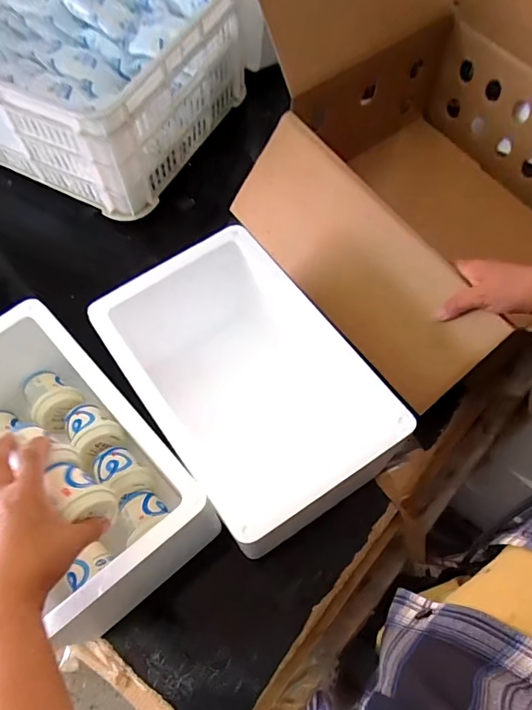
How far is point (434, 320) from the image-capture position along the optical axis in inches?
22.64

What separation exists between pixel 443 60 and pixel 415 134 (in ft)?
0.329

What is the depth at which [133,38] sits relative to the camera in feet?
2.824

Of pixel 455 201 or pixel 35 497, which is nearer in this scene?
pixel 35 497

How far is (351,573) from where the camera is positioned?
52.8cm

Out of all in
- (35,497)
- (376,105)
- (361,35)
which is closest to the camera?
(35,497)

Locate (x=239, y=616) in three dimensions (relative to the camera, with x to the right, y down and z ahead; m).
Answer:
(-0.033, 0.333, 0.503)

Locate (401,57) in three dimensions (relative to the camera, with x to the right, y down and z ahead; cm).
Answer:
(20.1, -42.1, 80.9)

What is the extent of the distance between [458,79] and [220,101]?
1.295 feet

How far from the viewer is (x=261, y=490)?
45.4 centimetres

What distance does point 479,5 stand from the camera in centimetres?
73.5

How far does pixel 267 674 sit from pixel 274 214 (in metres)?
0.626

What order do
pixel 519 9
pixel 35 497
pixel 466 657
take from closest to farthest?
pixel 466 657
pixel 35 497
pixel 519 9

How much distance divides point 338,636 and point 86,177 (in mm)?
818

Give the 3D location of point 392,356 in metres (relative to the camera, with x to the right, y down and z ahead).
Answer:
(0.168, 0.015, 0.621)

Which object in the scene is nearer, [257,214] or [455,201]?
[257,214]

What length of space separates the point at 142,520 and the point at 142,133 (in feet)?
1.907

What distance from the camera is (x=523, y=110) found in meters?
0.779

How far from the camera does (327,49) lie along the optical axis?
1.025 m

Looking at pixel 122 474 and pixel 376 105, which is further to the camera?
pixel 376 105

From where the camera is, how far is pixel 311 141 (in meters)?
0.694

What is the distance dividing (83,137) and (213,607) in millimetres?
671

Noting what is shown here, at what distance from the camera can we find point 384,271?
0.615 m
